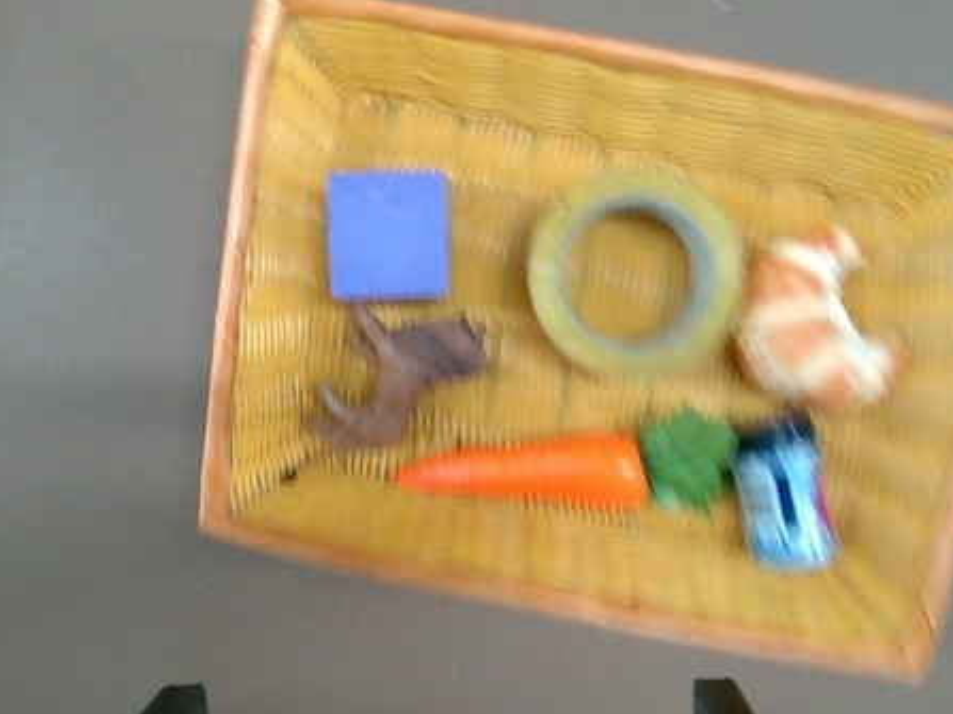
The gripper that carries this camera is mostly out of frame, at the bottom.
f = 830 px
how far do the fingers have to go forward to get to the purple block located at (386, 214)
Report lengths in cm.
26.7 centimetres
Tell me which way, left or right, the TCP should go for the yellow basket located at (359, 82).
left
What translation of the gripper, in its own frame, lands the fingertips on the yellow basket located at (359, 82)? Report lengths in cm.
6.7 centimetres to the left / 19.5 centimetres up / 30.9 centimetres forward
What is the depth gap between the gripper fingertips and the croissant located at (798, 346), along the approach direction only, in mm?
275 millimetres
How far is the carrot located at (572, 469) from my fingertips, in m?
0.297 metres
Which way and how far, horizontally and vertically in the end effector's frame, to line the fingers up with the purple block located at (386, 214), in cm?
4.7 centimetres to the left / 12.0 centimetres up
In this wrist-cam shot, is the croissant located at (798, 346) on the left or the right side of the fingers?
right
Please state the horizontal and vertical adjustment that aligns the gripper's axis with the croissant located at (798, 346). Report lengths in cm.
16.6 centimetres to the right / 5.3 centimetres up
